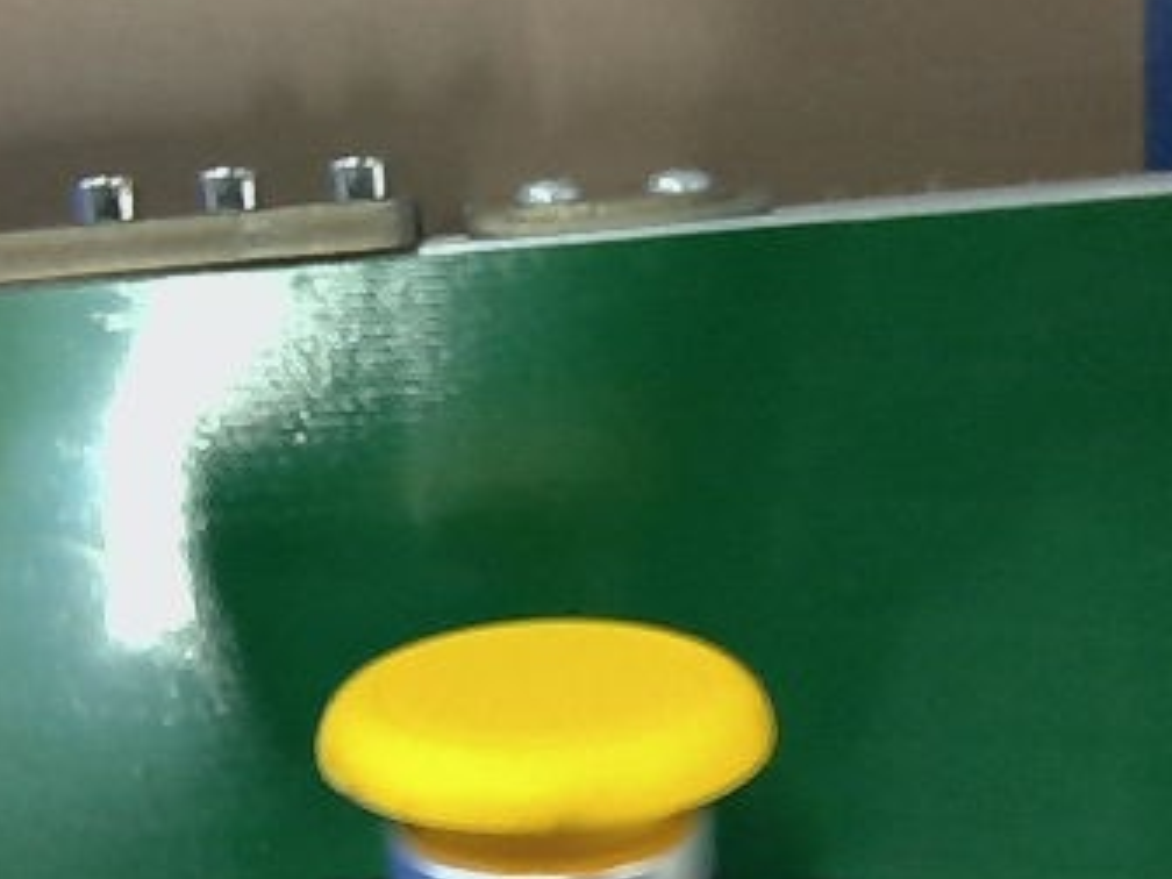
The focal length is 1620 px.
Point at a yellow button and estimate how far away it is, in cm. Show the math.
Position in the image: (570, 737)
Endpoints: (319, 746), (772, 746)
Apparent size = 772 − 319 = 453 px
Physical size ≈ 4.0 cm
Depth = focal length × physical size ÷ apparent size = 1620 × 4.0 ÷ 453 = 14.3 cm
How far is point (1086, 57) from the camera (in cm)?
24.2
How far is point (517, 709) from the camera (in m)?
0.139
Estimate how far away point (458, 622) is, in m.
0.184
